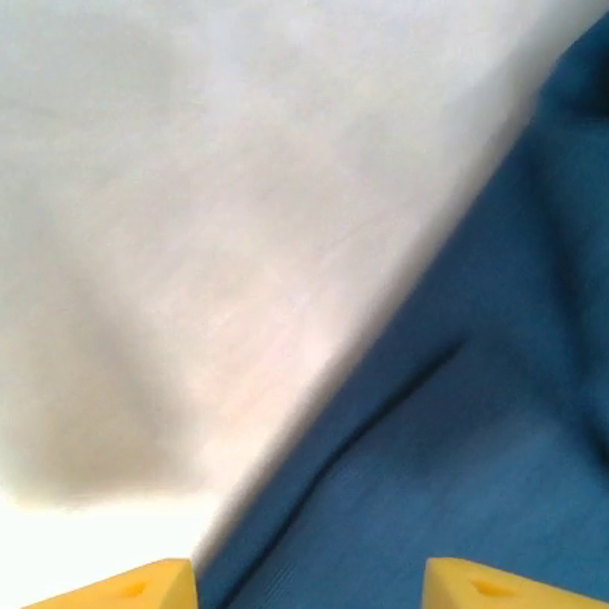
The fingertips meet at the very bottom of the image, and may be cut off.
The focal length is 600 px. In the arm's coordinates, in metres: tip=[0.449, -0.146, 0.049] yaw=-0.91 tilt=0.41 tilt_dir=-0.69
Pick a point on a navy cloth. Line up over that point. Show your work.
Navy cloth: at (571, 416)
Where the gripper would land: (258, 508)
Offset right in the picture ≈ 0.065 m
Offset up in the picture ≈ 0.012 m
Picture right, in the arm's axes = (cos(yaw), sin(yaw)) = (cos(-0.91), sin(-0.91)) = (0.614, -0.790)
Picture up, in the arm's axes = (-sin(yaw), cos(yaw)) = (0.790, 0.614)
Move = offset right × picture right + offset up × picture up = 0.065 × (0.614, -0.790) + 0.012 × (0.790, 0.614) = (0.049, -0.044) m
New position = tip + move = (0.449, -0.146) + (0.049, -0.044) = (0.498, -0.190) m
Distance to move = √(0.049² + (-0.044)²) = 0.066 m
Already lined up (within 0.02 m)? 0.066 ≥ 0.02, so no
